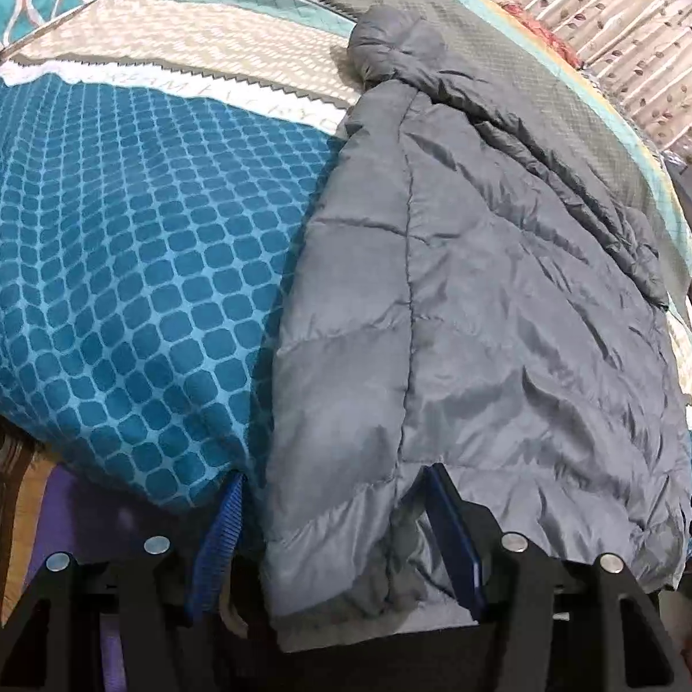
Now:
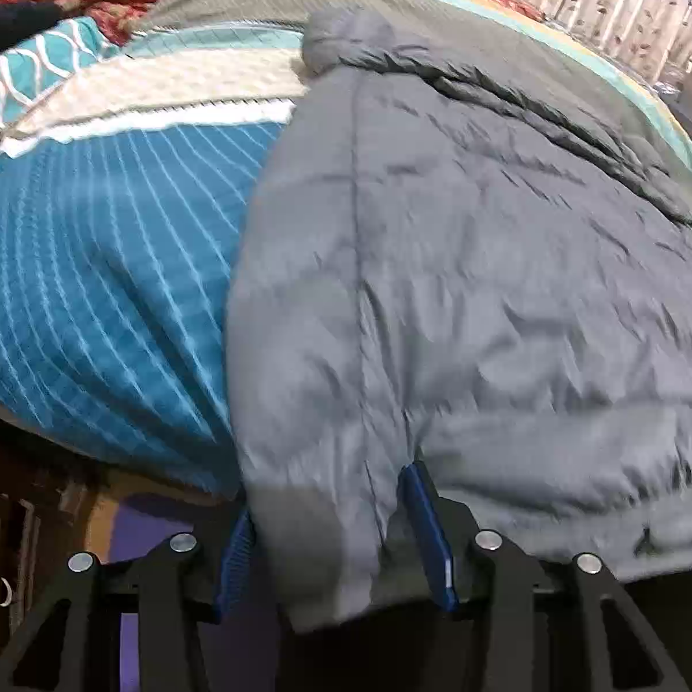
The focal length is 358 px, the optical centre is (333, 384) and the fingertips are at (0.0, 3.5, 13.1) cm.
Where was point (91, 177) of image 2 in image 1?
[99, 139]
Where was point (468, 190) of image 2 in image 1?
[503, 262]
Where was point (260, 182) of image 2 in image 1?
[314, 214]
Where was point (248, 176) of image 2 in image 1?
[283, 190]
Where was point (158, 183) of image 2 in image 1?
[181, 170]
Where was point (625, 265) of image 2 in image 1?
[605, 349]
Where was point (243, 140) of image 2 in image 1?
[278, 140]
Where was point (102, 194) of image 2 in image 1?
[112, 166]
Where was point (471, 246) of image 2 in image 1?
[501, 322]
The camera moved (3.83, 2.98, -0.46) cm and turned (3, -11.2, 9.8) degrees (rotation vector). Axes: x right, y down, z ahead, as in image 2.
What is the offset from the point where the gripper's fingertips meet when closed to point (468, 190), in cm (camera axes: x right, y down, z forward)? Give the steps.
In image 1: (503, 262)
Lens distortion: noticeable, but triangulation still works here
Without the rotation = (503, 262) rotated by (-3, 11.2, -9.8) degrees = (568, 234)
Parallax in x = 568 - 468 = 100 px
Pixels from centre = 568 - 333 = 235 px
Depth = (focal length × move right - pixels from centre × move ahead) / parallax = (358 × 3.83 - 235 × (-0.46)) / 100 = (1371.14 - (-108.1)) / 100 = 1479.24 / 100 = 14.8 cm
Right of the camera ≈ 6.6 cm
Down from the camera ≈ -9.5 cm
From the fingertips = (right, down, depth) - fingertips = (6.6, -9.5, 14.8) - (0.0, 3.5, 13.1) = (6.6, -13.0, 1.7) cm
Would the fingertips close on that exact spot? no
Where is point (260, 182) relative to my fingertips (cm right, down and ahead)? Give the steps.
In image 1: (314, 214)
Lens distortion: noticeable, but triangulation still works here
Without the rotation = (314, 214) rotated by (-3, 11.2, -9.8) degrees = (357, 236)
Parallax in x = 357 - 260 = 97 px
Pixels from centre = 357 - 333 = 24 px
Depth = (focal length × move right - pixels from centre × move ahead) / parallax = (358 × 3.83 - 24 × (-0.46)) / 97 = (1371.14 - (-11.04)) / 97 = 1382.18 / 97 = 14.2 cm
Right of the camera ≈ -3.3 cm
Down from the camera ≈ -9.2 cm
From the fingertips = (right, down, depth) - fingertips = (-3.3, -9.2, 14.2) - (0.0, 3.5, 13.1) = (-3.3, -12.7, 1.1) cm
Would the fingertips close on that exact spot? no
